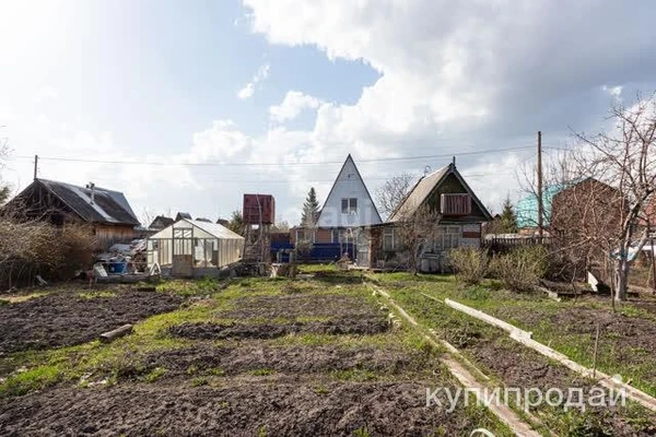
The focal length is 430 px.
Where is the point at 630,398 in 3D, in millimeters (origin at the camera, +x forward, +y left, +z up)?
(4512, -3136, -1866)

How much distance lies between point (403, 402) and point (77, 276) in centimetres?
2116

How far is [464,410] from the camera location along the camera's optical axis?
14.3ft

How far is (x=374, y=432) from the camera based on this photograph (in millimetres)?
3914

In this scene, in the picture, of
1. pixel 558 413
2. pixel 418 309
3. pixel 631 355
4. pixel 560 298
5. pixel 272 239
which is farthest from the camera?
pixel 272 239

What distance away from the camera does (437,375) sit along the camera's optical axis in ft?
18.4

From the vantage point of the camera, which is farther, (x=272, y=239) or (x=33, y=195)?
(x=272, y=239)

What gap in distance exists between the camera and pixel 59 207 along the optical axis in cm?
2972

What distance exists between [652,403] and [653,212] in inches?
362

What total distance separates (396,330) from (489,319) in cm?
189

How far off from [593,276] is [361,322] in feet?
36.8

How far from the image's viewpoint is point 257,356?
6543 millimetres

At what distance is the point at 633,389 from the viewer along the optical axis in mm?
4715

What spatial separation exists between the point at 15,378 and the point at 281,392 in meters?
3.77

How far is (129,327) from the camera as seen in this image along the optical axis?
9008 millimetres

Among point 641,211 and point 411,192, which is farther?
point 411,192

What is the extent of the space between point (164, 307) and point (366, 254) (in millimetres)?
16885

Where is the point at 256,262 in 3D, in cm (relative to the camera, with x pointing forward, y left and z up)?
(2447, 403, -249)

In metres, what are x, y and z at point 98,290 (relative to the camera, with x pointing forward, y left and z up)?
(16.78, 8.84, -2.76)

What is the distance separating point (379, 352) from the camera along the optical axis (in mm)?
6652

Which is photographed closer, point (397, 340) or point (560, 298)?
point (397, 340)

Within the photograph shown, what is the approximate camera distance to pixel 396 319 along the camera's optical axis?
948cm

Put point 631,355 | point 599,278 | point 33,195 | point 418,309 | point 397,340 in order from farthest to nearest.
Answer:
point 33,195 → point 599,278 → point 418,309 → point 397,340 → point 631,355
